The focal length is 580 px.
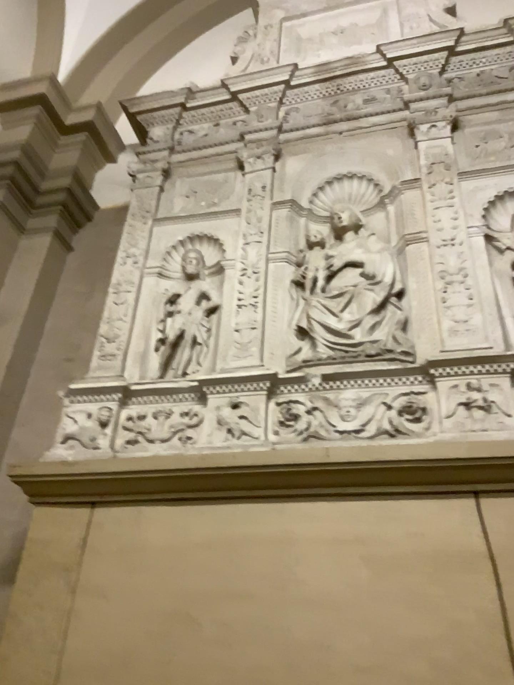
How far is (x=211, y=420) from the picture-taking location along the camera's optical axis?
1993 millimetres

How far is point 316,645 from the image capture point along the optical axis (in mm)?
1518

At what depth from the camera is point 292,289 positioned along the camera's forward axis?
229 centimetres

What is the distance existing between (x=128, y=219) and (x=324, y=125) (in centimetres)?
105

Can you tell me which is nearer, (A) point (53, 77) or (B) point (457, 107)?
(B) point (457, 107)

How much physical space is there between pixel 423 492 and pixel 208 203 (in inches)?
65.9

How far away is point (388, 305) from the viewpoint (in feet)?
6.96

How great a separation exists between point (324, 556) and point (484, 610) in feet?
1.41

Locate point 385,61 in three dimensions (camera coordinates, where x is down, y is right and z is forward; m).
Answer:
(-1.37, 0.62, 2.81)

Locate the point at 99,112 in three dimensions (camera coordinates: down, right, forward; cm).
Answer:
(-128, -89, 321)

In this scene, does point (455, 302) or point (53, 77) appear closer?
point (455, 302)

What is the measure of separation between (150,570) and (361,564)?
0.63m

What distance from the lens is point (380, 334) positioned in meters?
2.05

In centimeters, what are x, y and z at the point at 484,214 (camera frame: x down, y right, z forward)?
(-50, 89, 225)

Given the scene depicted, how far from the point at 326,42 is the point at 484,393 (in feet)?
7.30

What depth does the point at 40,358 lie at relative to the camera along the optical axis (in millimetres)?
2617

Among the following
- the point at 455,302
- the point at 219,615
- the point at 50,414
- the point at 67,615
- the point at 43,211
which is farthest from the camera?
the point at 43,211

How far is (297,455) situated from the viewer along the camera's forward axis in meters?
1.72

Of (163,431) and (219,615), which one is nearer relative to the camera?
(219,615)

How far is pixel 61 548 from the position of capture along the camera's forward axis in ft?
6.05

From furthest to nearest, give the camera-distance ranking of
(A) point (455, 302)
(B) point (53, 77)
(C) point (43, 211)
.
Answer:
1. (B) point (53, 77)
2. (C) point (43, 211)
3. (A) point (455, 302)

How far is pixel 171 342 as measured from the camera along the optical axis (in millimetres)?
2318

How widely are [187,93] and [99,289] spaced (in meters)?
1.18
